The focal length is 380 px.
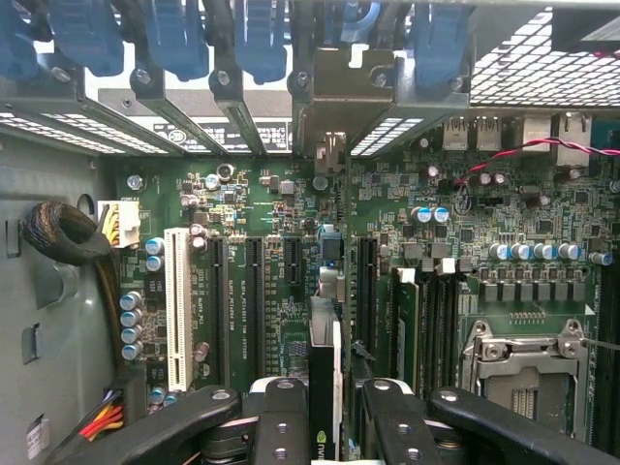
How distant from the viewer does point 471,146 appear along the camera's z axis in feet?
0.65

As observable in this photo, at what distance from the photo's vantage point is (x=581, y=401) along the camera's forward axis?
0.22 metres

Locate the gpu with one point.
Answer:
(325,364)

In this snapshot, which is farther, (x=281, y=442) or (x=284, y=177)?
(x=284, y=177)

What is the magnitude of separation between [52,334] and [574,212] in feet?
0.90

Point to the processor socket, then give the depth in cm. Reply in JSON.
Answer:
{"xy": [522, 373], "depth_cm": 21.9}

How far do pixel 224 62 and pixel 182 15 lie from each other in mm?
15

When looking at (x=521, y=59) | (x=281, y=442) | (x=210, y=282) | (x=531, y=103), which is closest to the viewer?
(x=281, y=442)

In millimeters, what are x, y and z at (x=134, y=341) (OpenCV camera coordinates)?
(-94, 56, 204)

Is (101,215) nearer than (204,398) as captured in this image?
No

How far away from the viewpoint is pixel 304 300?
0.700ft

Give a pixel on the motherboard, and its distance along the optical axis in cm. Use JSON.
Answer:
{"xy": [292, 199], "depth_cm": 20.9}

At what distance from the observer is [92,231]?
0.17 meters

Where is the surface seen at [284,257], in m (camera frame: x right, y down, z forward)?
(-0.014, 0.011, 0.210)

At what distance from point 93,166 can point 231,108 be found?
4.83 inches

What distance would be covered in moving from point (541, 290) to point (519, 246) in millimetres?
28

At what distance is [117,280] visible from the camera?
205mm

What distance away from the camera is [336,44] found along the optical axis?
0.10m

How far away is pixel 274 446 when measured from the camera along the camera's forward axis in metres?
0.08

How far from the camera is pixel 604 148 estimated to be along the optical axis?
21.2cm

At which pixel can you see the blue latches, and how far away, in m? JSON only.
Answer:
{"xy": [263, 38], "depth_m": 0.085}
